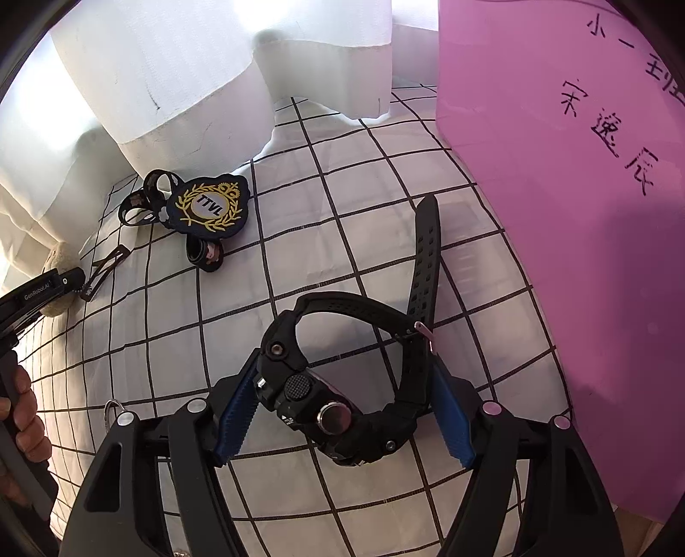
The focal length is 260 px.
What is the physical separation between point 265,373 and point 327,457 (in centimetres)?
5.9

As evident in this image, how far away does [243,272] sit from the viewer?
0.15m

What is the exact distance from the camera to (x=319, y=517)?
9.8cm

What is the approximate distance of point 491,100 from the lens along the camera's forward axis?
0.306 feet

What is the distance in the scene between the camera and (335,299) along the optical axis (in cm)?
11.5

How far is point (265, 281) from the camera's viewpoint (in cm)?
14.6

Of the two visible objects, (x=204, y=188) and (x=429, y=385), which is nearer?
(x=429, y=385)

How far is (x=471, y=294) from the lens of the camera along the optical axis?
13.5cm

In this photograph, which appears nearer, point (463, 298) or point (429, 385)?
point (429, 385)

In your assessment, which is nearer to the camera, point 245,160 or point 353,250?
point 353,250

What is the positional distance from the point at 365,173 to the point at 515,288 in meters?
0.12

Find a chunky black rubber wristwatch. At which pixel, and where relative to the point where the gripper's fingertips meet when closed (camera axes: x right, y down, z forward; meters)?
[343,411], offset (-0.002, 0.005, -0.045)

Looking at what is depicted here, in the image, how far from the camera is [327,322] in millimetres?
136

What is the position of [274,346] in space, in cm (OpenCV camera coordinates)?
(-2.7, 2.1, 9.6)

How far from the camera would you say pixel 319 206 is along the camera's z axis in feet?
0.53

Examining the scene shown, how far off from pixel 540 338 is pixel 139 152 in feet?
0.95

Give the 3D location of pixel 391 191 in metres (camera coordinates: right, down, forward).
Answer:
(0.030, -0.065, 0.160)

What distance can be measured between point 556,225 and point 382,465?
14.1 cm
